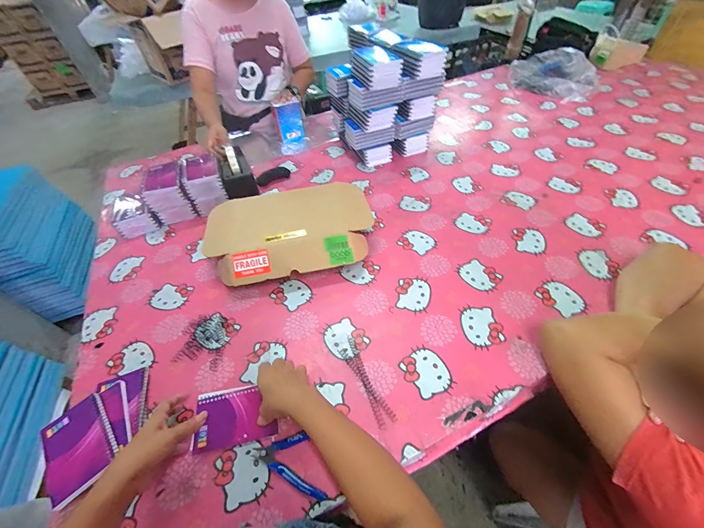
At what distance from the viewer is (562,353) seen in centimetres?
46.6

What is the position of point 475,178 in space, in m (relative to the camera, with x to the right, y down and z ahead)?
(0.362, -0.251, 0.868)

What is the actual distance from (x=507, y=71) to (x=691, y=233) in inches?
42.76

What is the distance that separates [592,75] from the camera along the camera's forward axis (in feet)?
4.020

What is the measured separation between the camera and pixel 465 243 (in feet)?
2.299

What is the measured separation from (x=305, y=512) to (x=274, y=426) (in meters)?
0.116

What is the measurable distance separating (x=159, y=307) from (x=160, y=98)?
162.0 cm

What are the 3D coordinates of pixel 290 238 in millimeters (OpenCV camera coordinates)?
(-133, -54, 642)

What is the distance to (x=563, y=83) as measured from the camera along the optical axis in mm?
1182

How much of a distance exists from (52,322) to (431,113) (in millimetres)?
2000

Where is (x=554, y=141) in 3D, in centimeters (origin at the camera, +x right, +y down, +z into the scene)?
(67.8, -41.1, 99.1)

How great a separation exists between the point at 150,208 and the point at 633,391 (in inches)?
40.87

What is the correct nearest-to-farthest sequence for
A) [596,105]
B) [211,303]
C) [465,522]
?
1. [211,303]
2. [465,522]
3. [596,105]

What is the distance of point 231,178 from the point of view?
0.790 meters

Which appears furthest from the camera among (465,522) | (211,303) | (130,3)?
(130,3)

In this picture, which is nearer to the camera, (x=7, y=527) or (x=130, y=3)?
(x=7, y=527)

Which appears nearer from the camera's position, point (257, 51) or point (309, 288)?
point (309, 288)

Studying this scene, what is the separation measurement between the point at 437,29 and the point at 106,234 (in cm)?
252.9

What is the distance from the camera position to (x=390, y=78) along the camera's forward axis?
0.775 metres

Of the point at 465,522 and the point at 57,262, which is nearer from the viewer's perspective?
the point at 465,522

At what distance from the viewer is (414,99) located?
85.5 cm

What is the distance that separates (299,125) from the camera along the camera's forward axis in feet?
3.530

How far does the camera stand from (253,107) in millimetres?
1146
